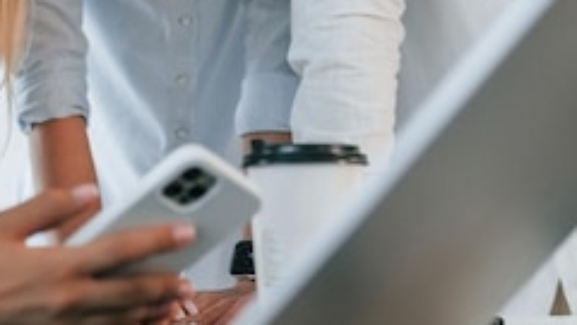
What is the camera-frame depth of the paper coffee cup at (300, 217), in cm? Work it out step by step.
Edges: (263, 141), (263, 298)
Real size across the view: about 10.8 cm
Size in the image = 298 - 141 = 157 px
Focal length: about 1520 px
Distance = focal length * real size / size in the image = 1520 * 10.8 / 157 = 104.6 cm
